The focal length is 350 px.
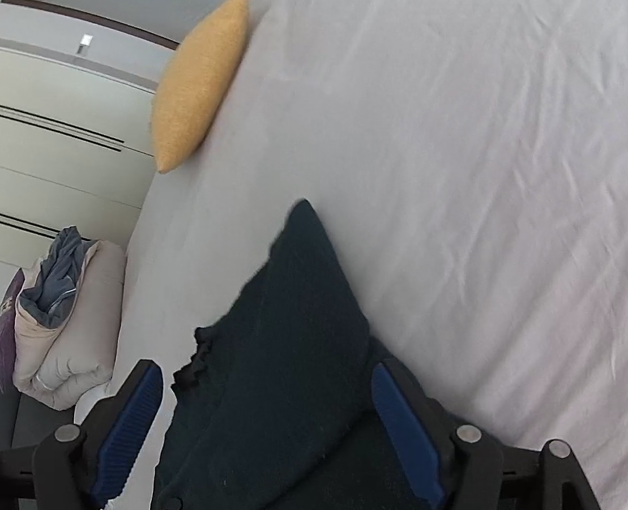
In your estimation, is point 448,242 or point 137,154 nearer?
point 448,242

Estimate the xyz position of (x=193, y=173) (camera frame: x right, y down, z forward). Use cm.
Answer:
(-26.0, -18.3, 72.6)

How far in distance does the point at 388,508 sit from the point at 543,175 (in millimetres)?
178

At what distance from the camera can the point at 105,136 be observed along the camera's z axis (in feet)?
6.294

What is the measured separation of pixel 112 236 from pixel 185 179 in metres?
1.912

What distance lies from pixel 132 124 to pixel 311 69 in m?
2.078

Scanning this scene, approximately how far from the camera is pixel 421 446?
0.075m

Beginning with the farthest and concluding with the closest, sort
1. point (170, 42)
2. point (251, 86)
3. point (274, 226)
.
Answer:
point (170, 42) > point (251, 86) > point (274, 226)

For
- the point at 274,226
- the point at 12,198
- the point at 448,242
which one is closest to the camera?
the point at 448,242

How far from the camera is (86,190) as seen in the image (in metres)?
2.040

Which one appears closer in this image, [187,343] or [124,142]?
[187,343]

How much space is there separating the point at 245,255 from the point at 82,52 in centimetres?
270.8

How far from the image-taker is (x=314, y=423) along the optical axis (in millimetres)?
202

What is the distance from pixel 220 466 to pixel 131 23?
123.03 inches

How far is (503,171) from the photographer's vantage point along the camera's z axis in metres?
0.151

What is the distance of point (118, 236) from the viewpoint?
2309 mm

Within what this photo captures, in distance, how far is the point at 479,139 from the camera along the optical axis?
17.0 centimetres

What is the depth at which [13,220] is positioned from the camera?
6.129 ft

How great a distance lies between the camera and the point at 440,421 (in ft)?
0.265

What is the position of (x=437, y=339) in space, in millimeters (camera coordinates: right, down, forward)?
(60, 40, 157)

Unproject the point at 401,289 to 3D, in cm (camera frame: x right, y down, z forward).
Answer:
(4.8, 1.8, 18.7)

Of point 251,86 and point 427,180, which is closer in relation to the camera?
point 427,180

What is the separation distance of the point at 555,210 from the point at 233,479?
29.4 centimetres
